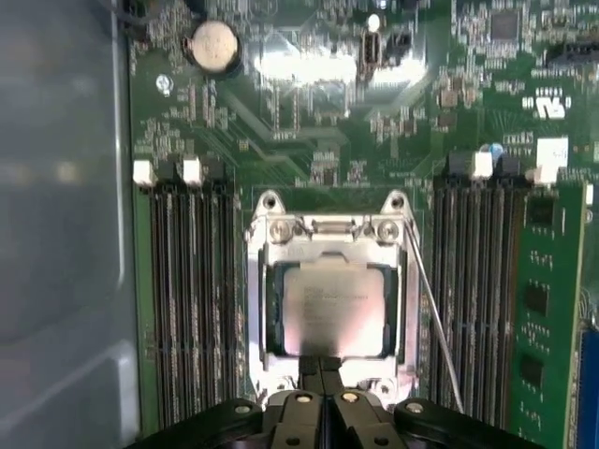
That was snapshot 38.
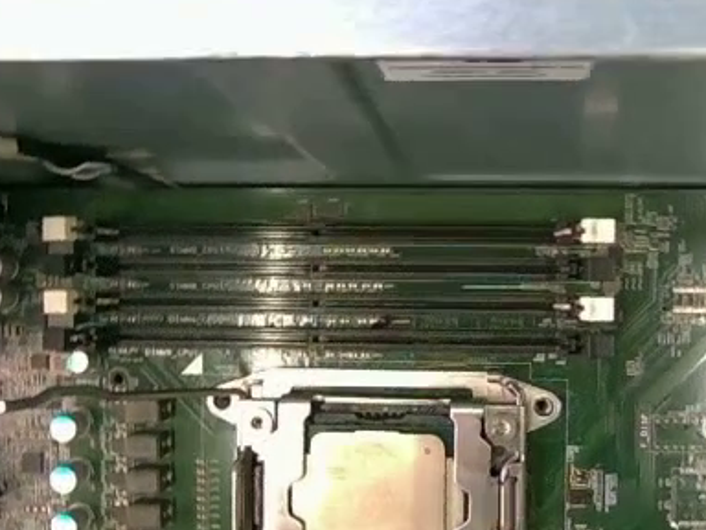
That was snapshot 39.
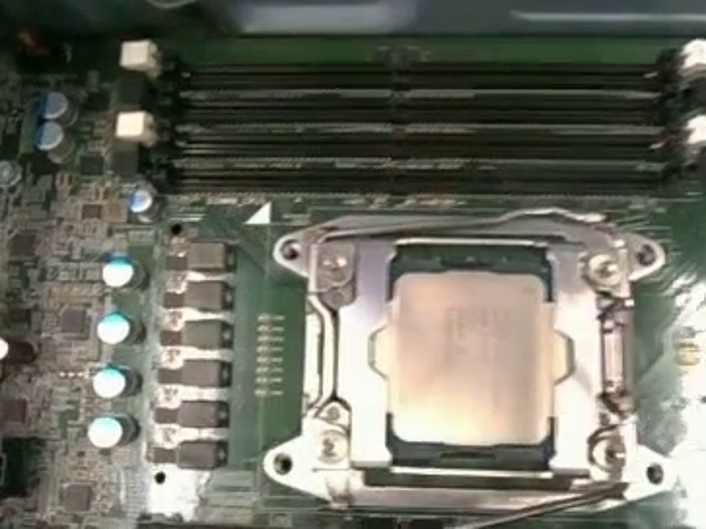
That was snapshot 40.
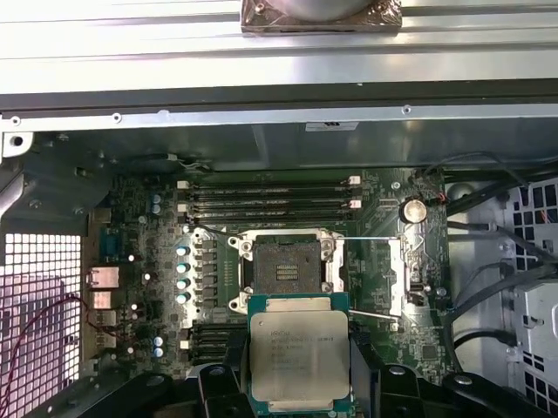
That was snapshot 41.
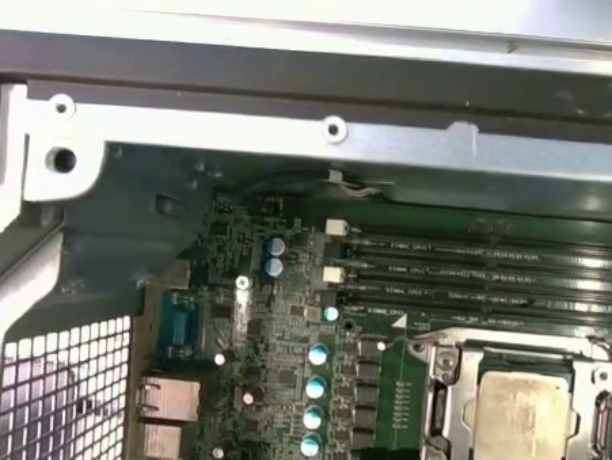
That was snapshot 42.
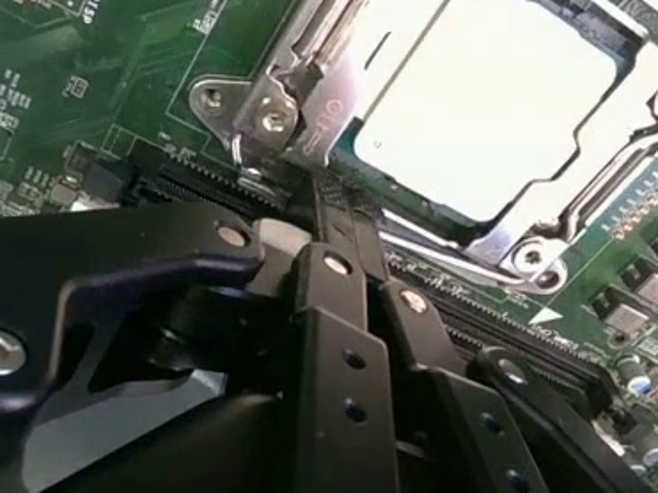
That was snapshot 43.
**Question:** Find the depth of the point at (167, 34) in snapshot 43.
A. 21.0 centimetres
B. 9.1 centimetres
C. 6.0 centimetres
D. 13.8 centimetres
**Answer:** D

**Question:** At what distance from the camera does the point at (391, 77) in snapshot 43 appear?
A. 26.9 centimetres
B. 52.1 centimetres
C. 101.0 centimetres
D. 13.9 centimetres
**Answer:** D

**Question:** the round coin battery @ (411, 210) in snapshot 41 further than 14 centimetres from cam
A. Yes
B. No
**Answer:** A

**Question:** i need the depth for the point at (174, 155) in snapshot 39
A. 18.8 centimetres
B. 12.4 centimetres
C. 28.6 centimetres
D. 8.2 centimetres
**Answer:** A

